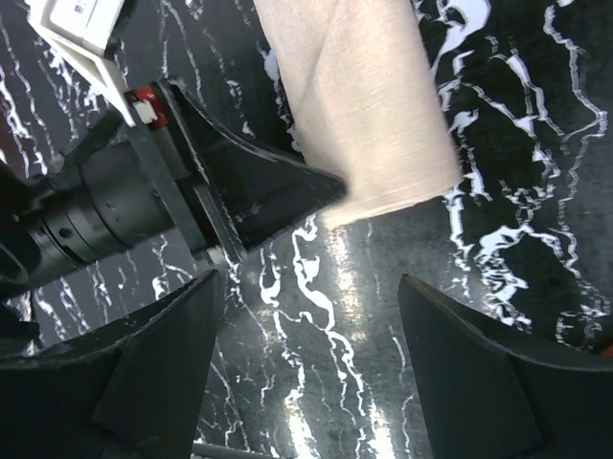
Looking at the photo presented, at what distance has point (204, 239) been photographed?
0.643 feet

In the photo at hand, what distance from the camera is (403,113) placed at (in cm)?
21.8

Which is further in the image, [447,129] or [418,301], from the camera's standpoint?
[447,129]

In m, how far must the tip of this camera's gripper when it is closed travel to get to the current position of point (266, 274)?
0.175

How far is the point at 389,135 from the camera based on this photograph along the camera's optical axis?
222 mm

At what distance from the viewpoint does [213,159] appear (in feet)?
0.651

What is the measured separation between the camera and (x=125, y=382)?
75mm

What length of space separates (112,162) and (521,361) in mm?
194

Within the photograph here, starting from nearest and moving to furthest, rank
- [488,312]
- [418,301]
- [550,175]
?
[418,301]
[550,175]
[488,312]

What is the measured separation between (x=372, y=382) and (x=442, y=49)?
250 mm

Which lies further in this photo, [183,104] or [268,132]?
[268,132]

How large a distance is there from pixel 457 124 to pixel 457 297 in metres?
0.116

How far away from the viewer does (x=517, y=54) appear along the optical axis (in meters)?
0.208

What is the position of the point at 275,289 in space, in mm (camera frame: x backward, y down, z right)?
(-321, 48, -30)

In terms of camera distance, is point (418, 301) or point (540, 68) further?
point (540, 68)

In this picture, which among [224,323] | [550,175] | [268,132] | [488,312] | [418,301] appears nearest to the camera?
[418,301]

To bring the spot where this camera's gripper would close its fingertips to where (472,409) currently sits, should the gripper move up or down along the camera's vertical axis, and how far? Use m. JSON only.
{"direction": "down", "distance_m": 0.019}

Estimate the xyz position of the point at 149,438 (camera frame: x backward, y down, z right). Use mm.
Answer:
(-87, 48, -37)

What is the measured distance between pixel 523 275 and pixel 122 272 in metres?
0.373

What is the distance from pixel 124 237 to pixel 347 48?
167 millimetres

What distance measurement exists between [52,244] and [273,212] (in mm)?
115

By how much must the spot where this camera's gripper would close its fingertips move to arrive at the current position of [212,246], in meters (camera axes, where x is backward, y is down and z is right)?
(-0.050, -0.013, -0.050)

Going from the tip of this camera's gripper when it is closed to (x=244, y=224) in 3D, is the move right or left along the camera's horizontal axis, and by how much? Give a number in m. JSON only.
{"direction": "left", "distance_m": 0.036}

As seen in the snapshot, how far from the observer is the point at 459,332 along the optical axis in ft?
0.291

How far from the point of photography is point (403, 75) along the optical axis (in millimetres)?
215

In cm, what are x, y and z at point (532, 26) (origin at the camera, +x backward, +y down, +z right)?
(-20.2, -11.3, 12.1)

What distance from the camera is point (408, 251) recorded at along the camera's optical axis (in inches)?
10.40
